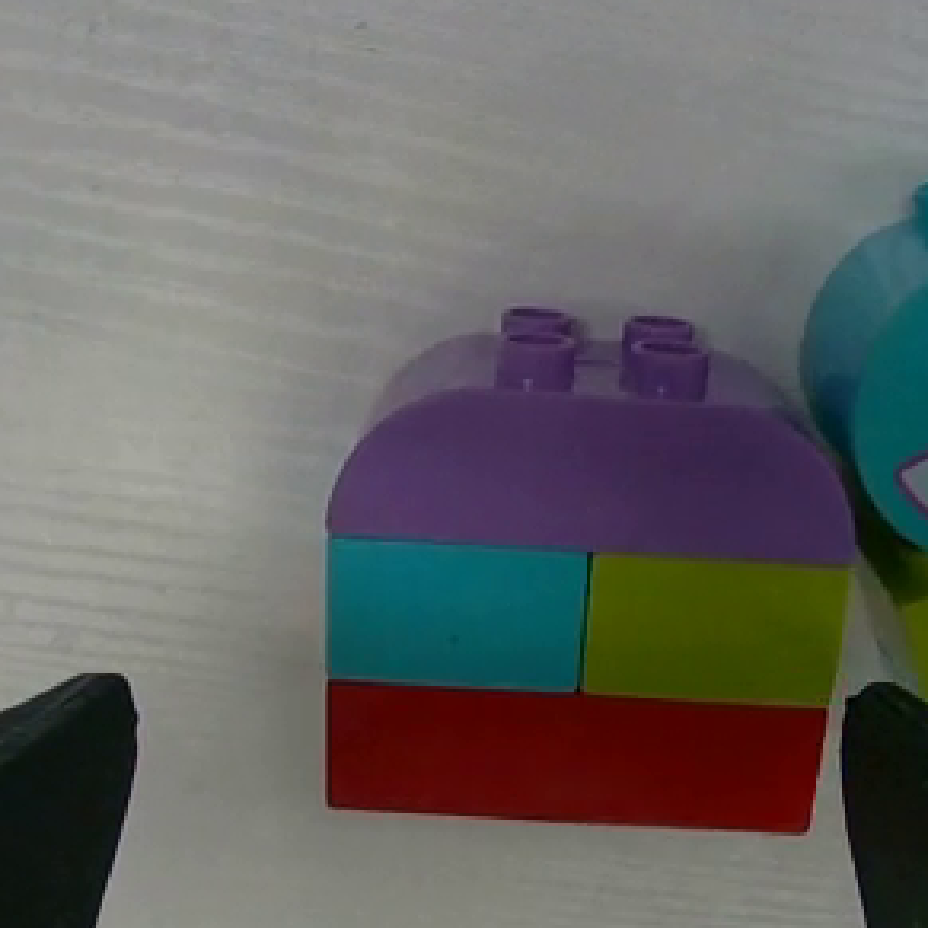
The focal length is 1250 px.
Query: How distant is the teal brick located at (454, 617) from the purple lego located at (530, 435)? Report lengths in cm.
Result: 2.4 centimetres
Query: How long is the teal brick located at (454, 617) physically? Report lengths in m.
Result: 0.031 metres
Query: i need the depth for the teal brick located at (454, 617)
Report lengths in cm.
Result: 15.0 centimetres
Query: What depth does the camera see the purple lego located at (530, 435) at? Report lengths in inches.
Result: 5.6 inches
